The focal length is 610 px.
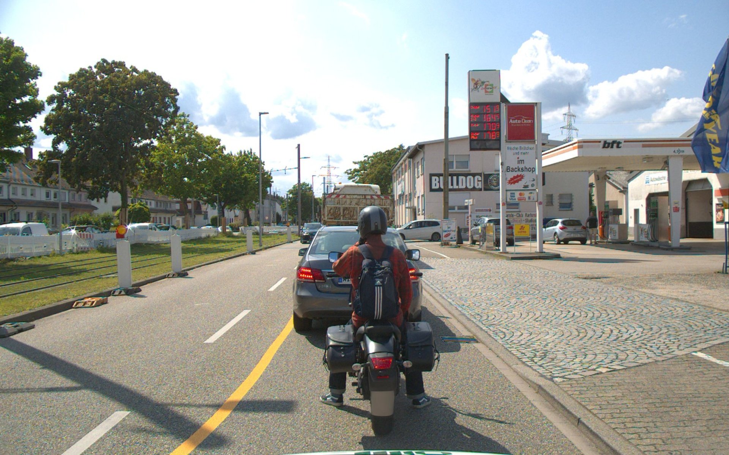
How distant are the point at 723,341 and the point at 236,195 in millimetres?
69101

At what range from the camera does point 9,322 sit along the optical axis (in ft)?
32.2

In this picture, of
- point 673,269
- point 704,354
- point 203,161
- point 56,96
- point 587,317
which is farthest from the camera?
point 203,161

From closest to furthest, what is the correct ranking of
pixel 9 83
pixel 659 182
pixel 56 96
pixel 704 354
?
pixel 704 354 → pixel 9 83 → pixel 56 96 → pixel 659 182

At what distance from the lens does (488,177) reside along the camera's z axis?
49.8 meters

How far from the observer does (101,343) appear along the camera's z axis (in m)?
8.14

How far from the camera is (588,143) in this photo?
1125 inches

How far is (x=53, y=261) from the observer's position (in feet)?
89.8

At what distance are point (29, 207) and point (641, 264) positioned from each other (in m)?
60.5

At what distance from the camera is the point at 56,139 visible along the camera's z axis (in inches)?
1591

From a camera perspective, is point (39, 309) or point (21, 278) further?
point (21, 278)

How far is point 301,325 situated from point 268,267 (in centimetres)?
1243

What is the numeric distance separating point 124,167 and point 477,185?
26619mm

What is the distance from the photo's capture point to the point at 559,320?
921cm

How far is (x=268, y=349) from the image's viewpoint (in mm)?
7584

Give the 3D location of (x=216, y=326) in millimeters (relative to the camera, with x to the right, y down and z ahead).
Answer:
(-2297, 1467, 9176)

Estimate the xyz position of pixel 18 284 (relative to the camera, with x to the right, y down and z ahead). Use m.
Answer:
(-9.66, 1.60, 16.81)

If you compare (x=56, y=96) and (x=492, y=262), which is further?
(x=56, y=96)

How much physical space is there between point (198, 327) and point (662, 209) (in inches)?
1067

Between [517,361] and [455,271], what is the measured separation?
1165 cm

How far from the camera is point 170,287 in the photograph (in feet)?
50.2

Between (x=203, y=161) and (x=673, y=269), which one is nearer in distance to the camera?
(x=673, y=269)

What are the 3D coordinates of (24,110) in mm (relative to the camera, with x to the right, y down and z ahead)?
(-14058, -4390, 24950)
